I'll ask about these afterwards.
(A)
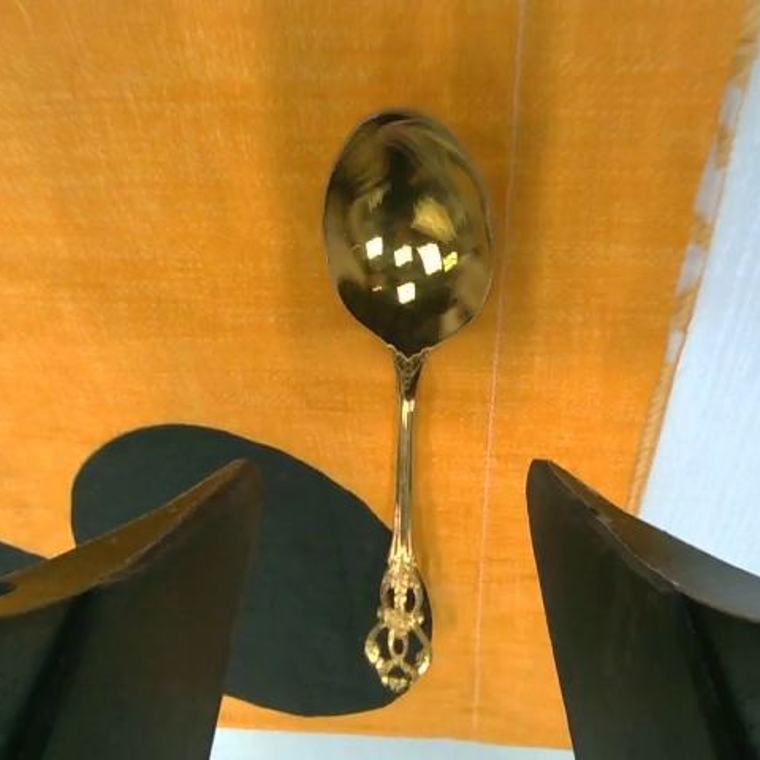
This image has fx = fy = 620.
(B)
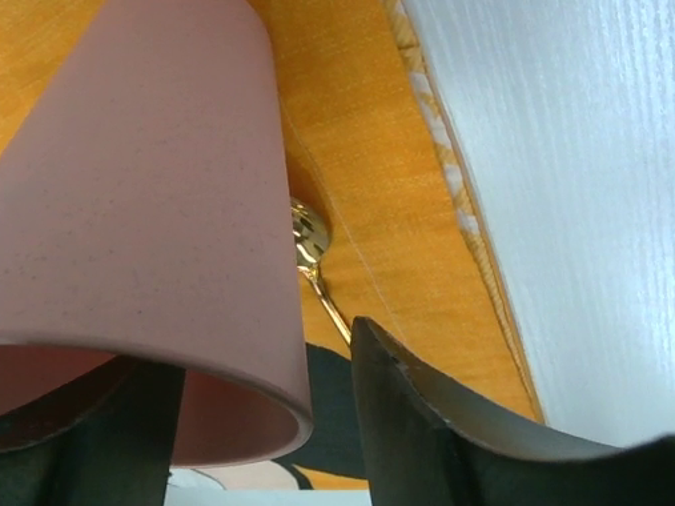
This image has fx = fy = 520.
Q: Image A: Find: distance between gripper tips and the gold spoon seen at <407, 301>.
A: approx 40 millimeters
